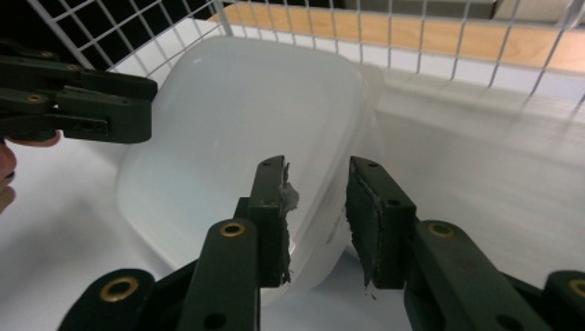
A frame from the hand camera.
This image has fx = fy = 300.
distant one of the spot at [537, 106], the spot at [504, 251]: the spot at [537, 106]
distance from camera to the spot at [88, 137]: 152 mm
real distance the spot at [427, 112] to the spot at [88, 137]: 207 mm
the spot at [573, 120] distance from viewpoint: 177 mm
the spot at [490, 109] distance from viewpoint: 197 mm
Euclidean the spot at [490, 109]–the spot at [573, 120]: 42 mm
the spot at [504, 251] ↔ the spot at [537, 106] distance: 108 mm
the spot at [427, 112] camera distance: 209 mm
